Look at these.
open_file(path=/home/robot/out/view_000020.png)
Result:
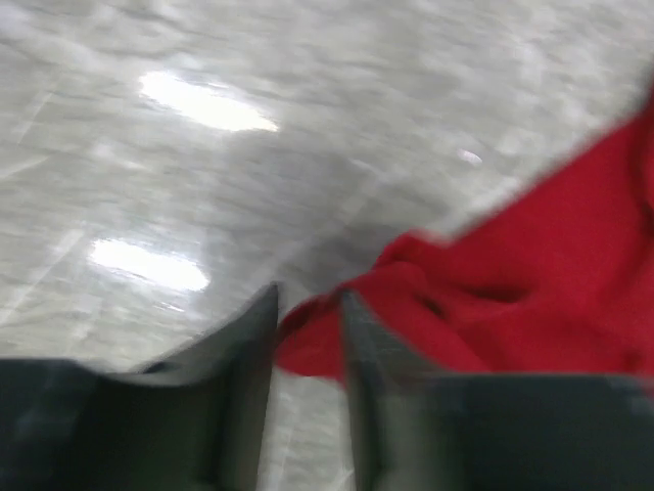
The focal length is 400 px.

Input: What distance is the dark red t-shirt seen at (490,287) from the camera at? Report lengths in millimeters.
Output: approximately 253 millimeters
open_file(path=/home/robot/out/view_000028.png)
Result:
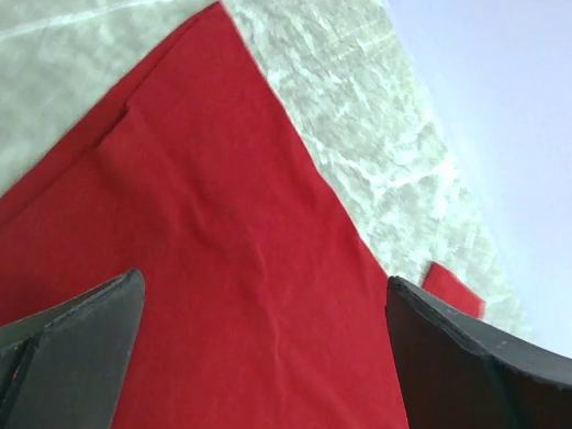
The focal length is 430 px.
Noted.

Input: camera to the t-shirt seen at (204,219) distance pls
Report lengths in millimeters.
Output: approximately 287 millimeters
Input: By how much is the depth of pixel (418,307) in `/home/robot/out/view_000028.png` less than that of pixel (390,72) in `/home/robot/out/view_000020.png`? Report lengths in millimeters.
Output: 107 millimeters
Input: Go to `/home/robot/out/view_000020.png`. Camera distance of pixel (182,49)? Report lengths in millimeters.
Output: approximately 200 millimeters
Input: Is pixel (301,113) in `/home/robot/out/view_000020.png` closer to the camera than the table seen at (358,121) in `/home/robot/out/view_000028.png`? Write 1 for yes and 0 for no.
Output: 1
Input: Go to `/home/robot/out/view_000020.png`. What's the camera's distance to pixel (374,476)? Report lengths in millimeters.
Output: approximately 66 millimeters
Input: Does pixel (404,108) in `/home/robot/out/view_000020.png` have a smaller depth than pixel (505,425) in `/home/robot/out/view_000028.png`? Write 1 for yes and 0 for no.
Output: 0
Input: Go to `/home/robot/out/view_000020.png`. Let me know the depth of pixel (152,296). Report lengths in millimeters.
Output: approximately 226 millimeters
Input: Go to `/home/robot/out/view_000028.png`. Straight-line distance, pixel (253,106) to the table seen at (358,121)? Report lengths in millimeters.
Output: approximately 136 millimeters
